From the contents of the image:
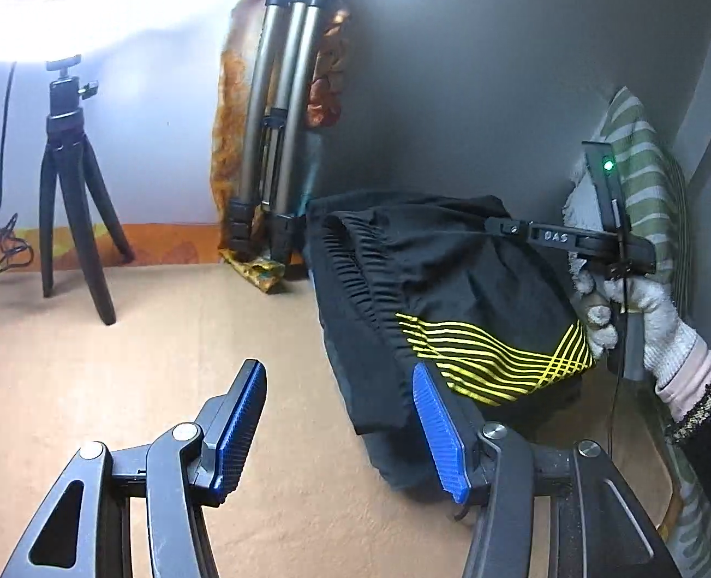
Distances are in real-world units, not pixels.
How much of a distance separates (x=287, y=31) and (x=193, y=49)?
0.091 meters

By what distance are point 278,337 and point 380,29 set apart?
1.087ft

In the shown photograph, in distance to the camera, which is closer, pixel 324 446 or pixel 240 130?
pixel 324 446

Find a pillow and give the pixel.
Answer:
[647,179]

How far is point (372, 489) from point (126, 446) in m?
0.184

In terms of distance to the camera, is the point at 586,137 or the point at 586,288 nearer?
the point at 586,288

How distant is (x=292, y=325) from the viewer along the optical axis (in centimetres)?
31.0

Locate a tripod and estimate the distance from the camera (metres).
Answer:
(276,136), 0.273 metres

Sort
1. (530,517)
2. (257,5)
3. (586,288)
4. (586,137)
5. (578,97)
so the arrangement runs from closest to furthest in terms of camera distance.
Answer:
(530,517), (257,5), (586,288), (578,97), (586,137)

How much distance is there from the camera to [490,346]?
0.682ft

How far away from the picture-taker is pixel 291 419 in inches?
9.63

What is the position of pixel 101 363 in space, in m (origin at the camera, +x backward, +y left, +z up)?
(-0.212, 0.205, -0.063)

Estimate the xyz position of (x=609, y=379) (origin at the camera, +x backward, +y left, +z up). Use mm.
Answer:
(-416, -411, -148)

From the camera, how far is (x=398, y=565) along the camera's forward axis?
7.09 inches

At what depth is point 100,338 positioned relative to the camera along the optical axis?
0.226 m

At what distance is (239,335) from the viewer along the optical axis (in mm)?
282

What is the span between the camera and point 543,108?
1.355ft

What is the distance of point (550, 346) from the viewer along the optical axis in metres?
0.234

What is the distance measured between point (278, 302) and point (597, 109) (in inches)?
25.43
